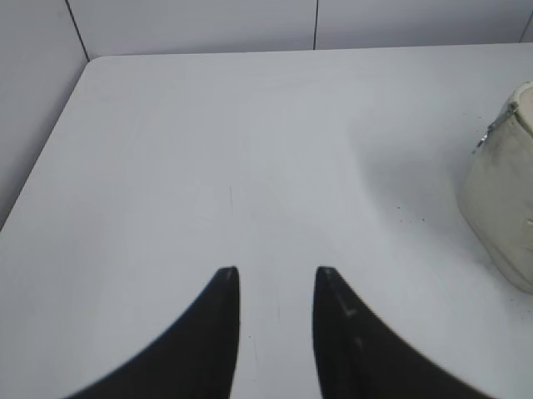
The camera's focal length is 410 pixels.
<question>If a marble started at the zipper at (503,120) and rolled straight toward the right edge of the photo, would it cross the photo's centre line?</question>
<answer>no</answer>
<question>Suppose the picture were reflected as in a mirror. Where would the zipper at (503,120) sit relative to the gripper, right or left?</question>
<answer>left</answer>
